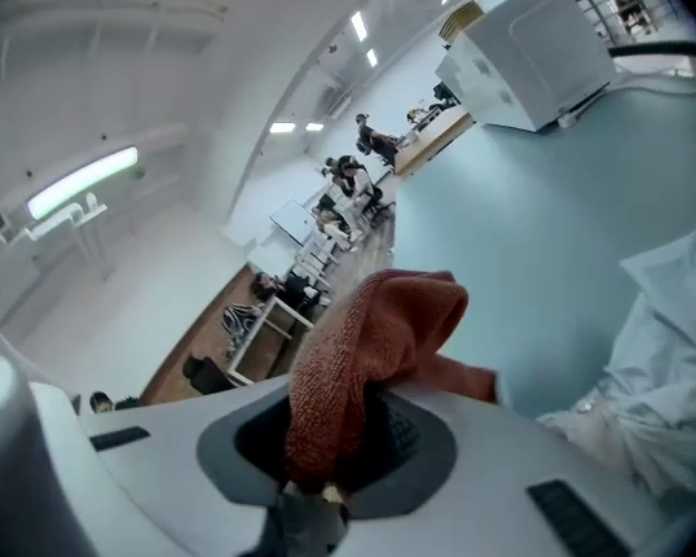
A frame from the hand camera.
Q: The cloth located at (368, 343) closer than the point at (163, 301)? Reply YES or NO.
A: YES
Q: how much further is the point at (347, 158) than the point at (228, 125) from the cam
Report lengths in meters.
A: 1.45 m
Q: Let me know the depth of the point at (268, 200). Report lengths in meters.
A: 4.12 m
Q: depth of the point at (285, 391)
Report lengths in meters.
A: 0.07 m
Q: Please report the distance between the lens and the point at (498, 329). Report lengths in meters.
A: 0.18 m
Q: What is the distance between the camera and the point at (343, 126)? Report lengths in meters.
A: 4.94 m
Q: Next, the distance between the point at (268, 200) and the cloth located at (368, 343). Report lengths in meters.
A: 4.79 m
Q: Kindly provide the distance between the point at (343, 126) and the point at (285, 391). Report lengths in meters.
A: 6.64 m
